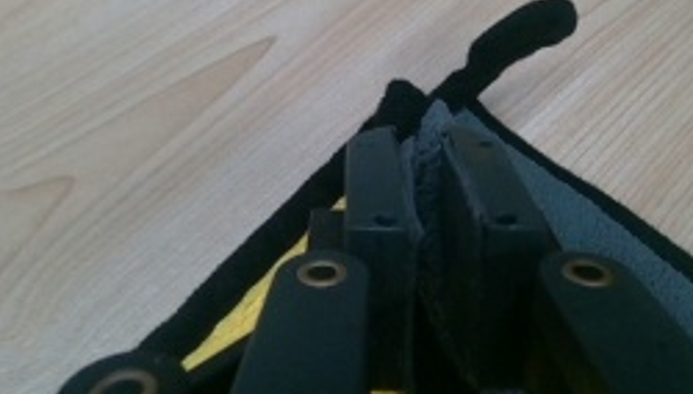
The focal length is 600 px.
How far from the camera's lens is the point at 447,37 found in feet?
0.636

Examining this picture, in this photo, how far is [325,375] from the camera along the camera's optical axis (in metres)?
0.058

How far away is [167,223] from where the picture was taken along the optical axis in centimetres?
16.3

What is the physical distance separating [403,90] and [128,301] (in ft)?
0.312

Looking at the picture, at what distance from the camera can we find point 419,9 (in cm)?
19.7

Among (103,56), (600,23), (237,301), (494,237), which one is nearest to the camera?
(494,237)

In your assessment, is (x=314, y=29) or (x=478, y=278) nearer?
(x=478, y=278)

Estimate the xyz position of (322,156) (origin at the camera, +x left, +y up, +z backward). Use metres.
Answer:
(0.007, 0.012, -0.174)

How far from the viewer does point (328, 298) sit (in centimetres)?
7.0

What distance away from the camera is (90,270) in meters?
0.156

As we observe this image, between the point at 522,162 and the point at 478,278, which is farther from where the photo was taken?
the point at 522,162

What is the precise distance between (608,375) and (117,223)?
13.5 cm

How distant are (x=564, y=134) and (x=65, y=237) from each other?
0.479 ft

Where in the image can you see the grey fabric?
(433, 187)

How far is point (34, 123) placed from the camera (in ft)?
0.556

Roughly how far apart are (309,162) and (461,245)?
9.1cm

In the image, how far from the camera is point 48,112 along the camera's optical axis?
171 millimetres

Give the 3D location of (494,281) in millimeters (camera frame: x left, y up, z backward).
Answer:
(-19, -11, -80)
